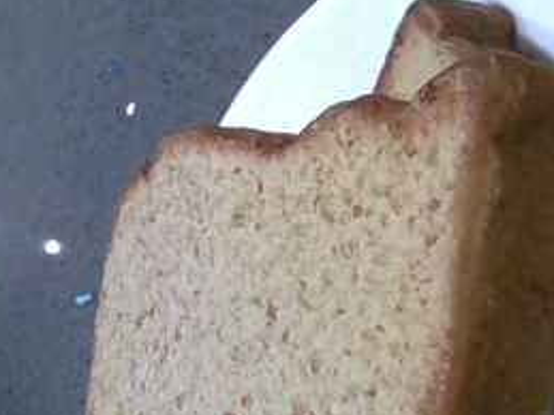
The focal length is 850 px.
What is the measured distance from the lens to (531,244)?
90 millimetres

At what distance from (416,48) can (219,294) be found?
0.059 m

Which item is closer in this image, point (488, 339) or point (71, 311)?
point (488, 339)

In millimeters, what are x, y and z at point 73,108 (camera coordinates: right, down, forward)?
(-103, -50, 448)

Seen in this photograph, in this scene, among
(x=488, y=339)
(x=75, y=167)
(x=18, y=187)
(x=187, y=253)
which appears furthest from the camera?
(x=18, y=187)

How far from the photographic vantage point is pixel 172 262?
0.528 ft

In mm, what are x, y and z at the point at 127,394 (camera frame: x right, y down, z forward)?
(-30, 38, 171)

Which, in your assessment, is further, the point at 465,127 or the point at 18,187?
the point at 18,187

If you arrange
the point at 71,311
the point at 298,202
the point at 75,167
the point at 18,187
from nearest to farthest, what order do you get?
the point at 298,202
the point at 71,311
the point at 75,167
the point at 18,187

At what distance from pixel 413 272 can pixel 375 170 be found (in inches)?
0.64

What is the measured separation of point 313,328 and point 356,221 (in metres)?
0.016

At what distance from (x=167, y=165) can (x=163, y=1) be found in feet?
0.722

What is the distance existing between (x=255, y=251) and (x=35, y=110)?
1.301ft

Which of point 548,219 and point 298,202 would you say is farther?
point 298,202

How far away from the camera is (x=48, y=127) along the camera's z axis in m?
0.476

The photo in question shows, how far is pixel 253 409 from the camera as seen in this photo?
0.407 ft

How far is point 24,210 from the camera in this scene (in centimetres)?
48.9

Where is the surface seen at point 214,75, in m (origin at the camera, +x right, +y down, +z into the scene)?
(-0.022, -0.048, 0.322)

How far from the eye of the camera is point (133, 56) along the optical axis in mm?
391

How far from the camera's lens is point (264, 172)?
13.3 cm

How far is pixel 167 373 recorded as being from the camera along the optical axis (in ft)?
0.505

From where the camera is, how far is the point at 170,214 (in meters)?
0.165

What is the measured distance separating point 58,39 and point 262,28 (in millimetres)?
223
